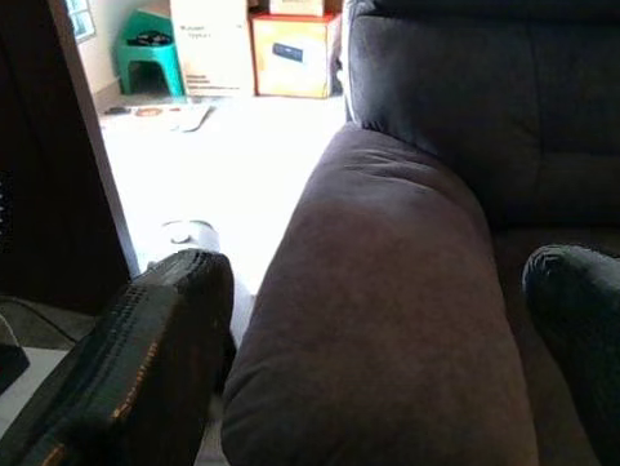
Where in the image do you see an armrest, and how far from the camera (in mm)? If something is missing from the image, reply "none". (382, 336), 425mm
